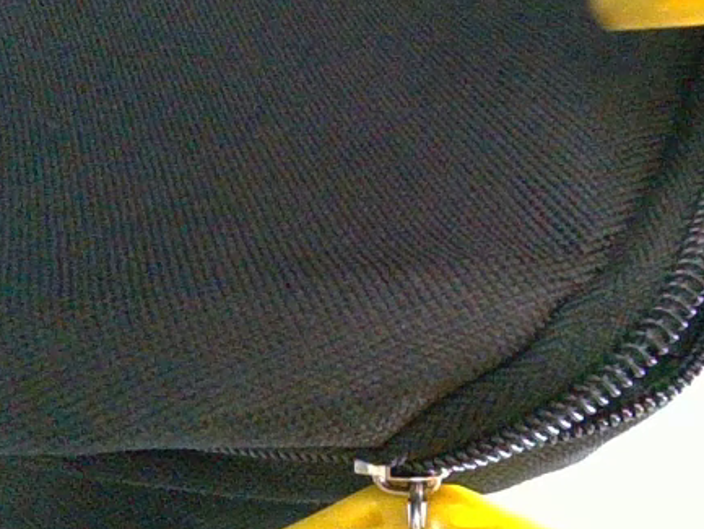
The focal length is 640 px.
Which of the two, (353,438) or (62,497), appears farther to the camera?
(62,497)

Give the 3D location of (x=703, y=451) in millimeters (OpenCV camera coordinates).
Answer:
(108, 57, 185)

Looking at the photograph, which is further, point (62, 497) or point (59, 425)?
point (62, 497)

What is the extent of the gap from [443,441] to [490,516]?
0.038 feet

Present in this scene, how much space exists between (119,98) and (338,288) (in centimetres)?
6.0

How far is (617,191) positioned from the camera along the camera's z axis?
0.094 metres

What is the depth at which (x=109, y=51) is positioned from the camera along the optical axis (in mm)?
126

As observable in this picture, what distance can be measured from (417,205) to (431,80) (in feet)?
0.082

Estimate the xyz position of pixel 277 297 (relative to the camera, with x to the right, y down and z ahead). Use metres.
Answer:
(-0.010, 0.005, 0.092)

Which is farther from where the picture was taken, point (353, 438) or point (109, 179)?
point (109, 179)

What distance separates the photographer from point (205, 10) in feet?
0.416

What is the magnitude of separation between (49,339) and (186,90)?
0.050 meters

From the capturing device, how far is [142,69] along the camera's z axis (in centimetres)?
12.3

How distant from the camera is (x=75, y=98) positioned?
0.122 m

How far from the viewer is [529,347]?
3.49 inches

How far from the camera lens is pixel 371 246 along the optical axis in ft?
0.309

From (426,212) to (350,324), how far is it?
0.021 m

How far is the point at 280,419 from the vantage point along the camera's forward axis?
0.089 meters

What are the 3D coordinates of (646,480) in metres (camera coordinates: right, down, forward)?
(0.087, 0.064, 0.179)

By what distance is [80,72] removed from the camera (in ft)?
0.409

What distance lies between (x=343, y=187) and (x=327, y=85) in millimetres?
23
